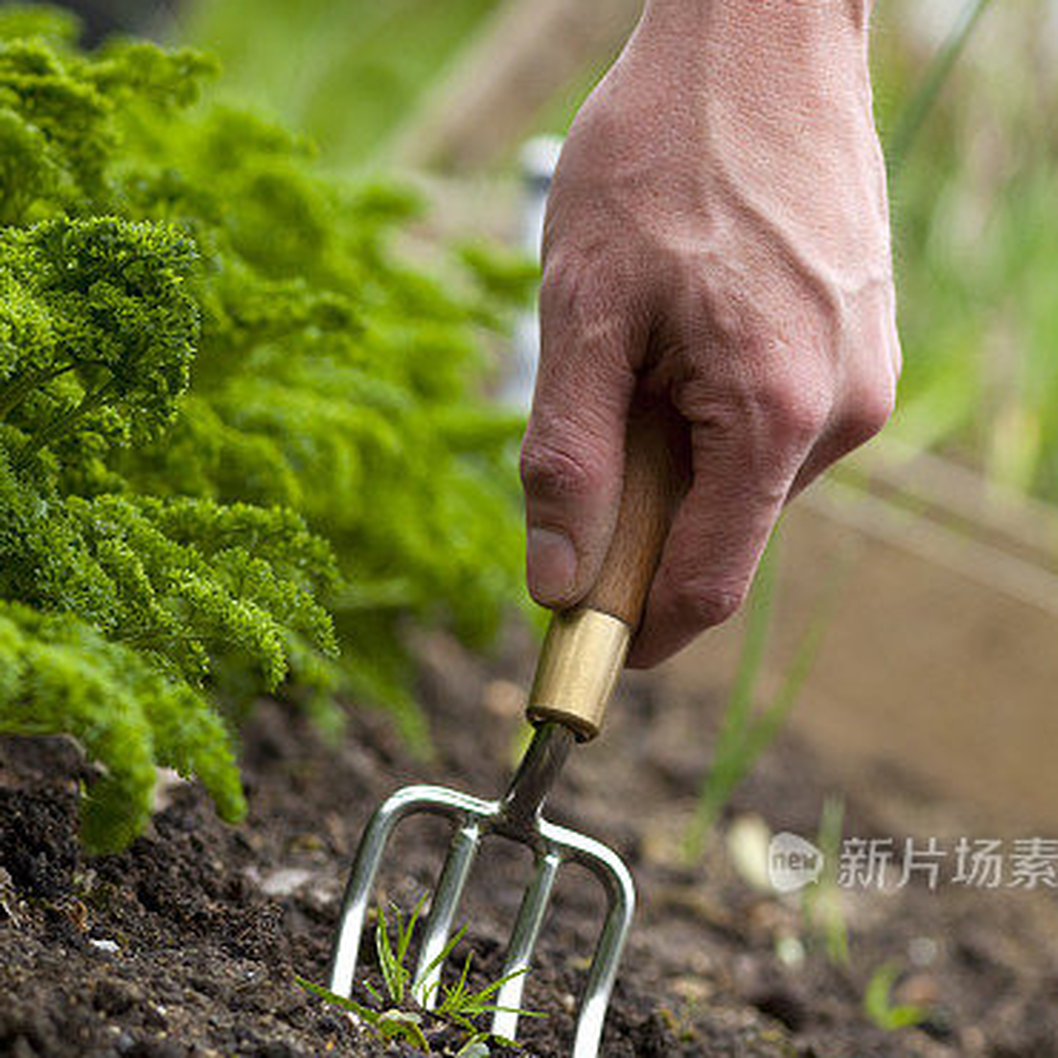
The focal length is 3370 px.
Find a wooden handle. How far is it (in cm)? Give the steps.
Pixel: (619, 579)
Edges: (561, 724), (676, 410)
Size in pixels = √((676 - 561)² + (724 - 410)²) = 334 px
Real size ≈ 9.4 cm
Depth = focal length · real size / size in pixels = 3370 · 9.4 / 334 = 94.8 cm
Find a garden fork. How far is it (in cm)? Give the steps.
Pixel: (541, 764)
Edges: (433, 1005), (673, 416)
Size in pixels = √((673 - 433)² + (1005 - 416)²) = 636 px
Real size ≈ 18.1 cm
Depth = focal length · real size / size in pixels = 3370 · 18.1 / 636 = 95.9 cm
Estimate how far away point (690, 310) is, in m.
0.90
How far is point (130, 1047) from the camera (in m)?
0.88
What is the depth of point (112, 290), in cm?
88.7
